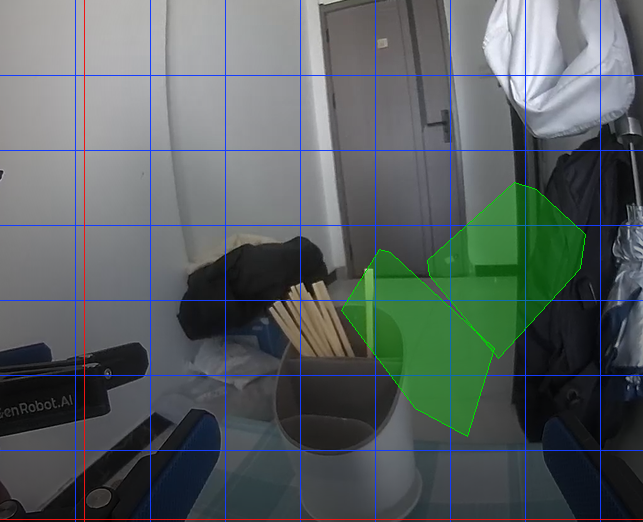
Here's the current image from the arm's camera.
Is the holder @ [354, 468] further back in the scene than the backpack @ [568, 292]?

nope

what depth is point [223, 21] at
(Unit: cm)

roughly 155.8 centimetres

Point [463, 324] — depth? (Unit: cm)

roughly 169.1 centimetres

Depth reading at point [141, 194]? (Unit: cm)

roughly 119.7 centimetres

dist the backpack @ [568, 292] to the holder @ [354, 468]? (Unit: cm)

roughly 33.1 centimetres

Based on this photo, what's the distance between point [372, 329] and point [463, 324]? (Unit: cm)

roughly 151.0 centimetres

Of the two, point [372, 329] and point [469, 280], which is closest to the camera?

point [372, 329]

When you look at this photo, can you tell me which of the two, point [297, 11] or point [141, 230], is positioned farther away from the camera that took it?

point [297, 11]

